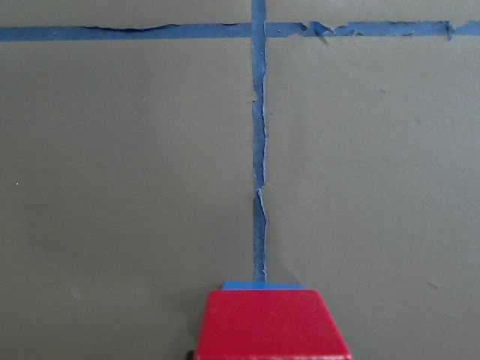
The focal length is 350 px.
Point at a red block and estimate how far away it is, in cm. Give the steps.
Pixel: (272, 337)
Edges: (202, 325), (335, 325)
Apparent span = 335 − 202 = 133 px
Physical span ≈ 5.5 cm
Distance = focal length × physical span / apparent span = 350 × 5.5 / 133 = 14.5 cm
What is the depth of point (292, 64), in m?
0.227
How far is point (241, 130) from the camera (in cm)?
22.4
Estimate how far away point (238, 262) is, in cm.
21.8
